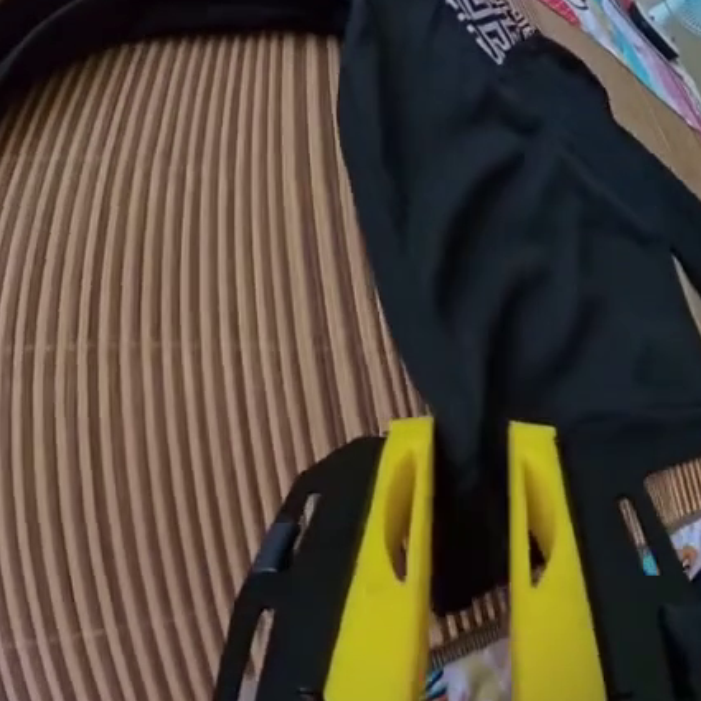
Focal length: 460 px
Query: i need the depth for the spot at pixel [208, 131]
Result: about 21.5 centimetres
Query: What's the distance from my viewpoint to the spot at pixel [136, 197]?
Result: about 18.8 centimetres
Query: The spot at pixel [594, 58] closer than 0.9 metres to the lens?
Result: yep
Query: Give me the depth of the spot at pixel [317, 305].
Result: about 20.4 centimetres
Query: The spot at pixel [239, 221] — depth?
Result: about 20.3 centimetres
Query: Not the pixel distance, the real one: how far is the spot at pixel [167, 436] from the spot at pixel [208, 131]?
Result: about 14.3 centimetres
